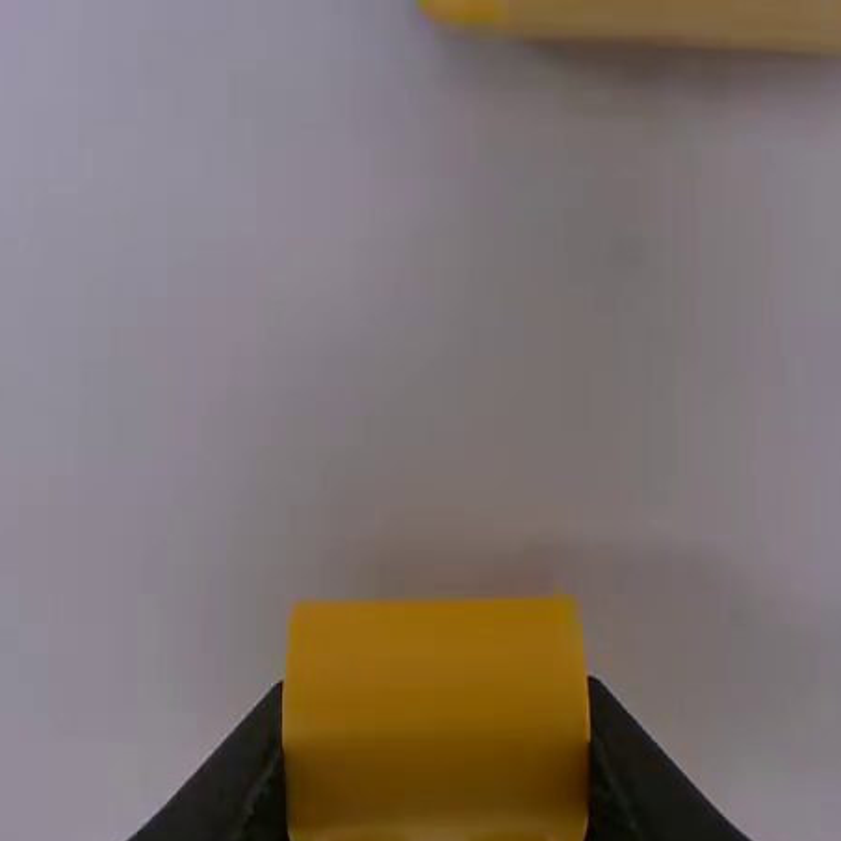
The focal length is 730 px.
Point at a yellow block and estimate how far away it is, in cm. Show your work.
Location: (437, 724)
Edges: (284, 744), (587, 744)
Size in pixels = 587 - 284 = 303 px
Physical size ≈ 3.2 cm
Distance from the camera = focal length · physical size / size in pixels = 730 · 3.2 / 303 = 7.7 cm
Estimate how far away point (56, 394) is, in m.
0.100
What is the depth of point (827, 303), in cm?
8.5
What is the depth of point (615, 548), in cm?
10.0
